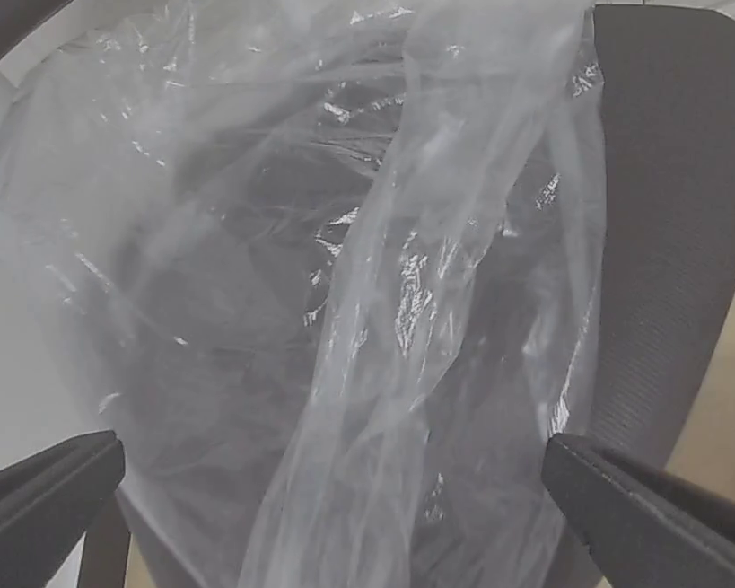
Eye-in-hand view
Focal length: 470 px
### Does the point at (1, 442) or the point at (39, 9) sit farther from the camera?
The point at (1, 442) is further.

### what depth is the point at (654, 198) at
Depth: 16.0 cm.

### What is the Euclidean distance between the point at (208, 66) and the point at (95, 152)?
That's roughly 8.7 cm.

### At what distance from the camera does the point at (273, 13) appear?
I'd estimate 25.1 cm.

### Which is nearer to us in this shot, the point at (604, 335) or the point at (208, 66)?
I'd say the point at (604, 335).

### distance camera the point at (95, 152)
The depth is 19.5 cm.

